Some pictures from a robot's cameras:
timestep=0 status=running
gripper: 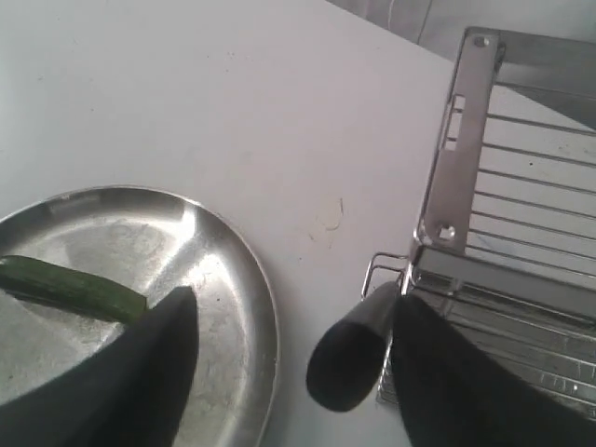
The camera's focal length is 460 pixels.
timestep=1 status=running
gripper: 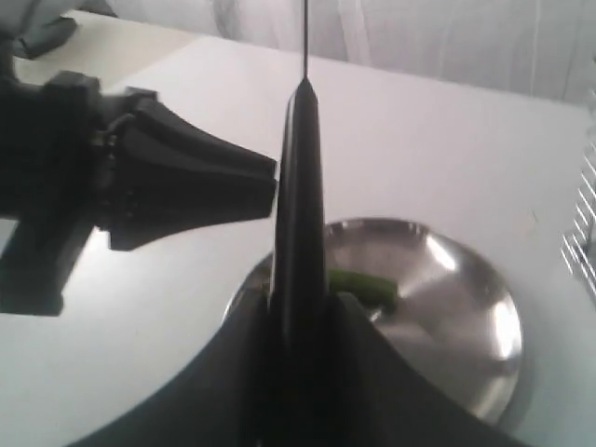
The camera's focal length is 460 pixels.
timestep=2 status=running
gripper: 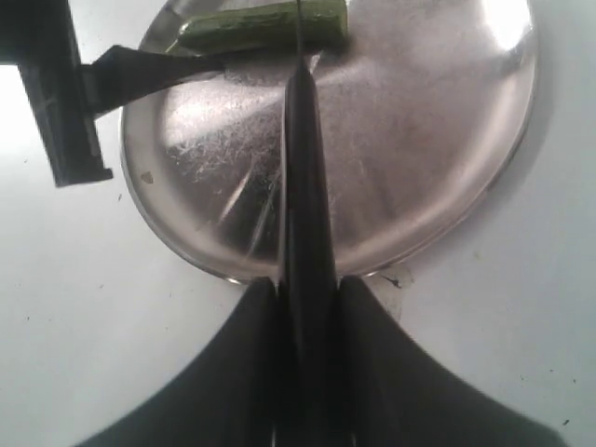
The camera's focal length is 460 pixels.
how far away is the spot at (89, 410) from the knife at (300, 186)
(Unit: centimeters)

Approximately 22.6cm

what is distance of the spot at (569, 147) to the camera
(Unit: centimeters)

Approximately 24.1cm

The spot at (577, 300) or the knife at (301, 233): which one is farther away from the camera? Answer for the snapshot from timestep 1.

The spot at (577, 300)

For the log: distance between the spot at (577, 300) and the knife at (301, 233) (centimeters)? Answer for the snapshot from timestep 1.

Approximately 37.3cm

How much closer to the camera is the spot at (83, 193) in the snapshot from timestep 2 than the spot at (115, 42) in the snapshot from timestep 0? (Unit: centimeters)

17.1cm

